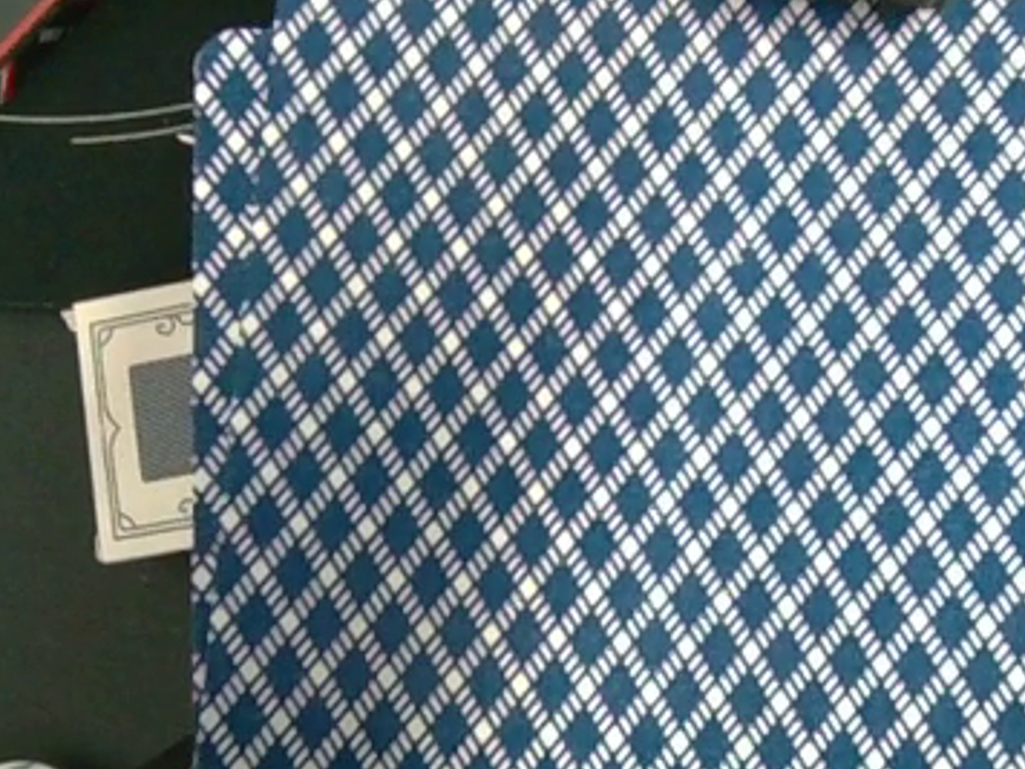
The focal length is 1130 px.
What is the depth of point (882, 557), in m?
0.071
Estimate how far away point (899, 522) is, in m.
0.071
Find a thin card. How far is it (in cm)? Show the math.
Location: (131, 335)
Edges: (131, 294), (159, 552)
Span in the image = √((159 − 131)² + (552 − 294)²) = 260 px
Actual span ≈ 6.3 cm
Distance = focal length × actual span ÷ span in the image = 1130 × 6.3 ÷ 260 = 27.4 cm
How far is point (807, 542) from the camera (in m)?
0.071
